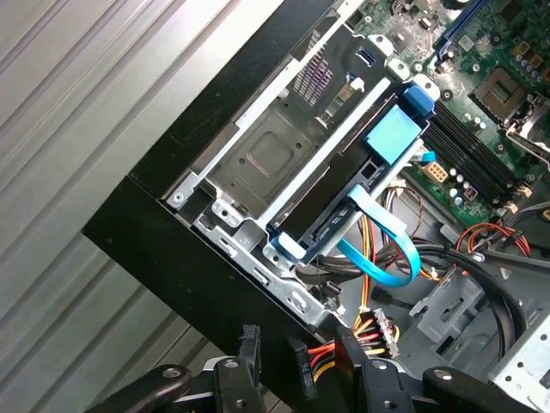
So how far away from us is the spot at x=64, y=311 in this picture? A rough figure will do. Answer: 33 centimeters
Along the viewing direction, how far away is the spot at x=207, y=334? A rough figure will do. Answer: 16 centimeters
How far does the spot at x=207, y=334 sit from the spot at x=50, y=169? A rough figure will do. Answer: 26 centimeters
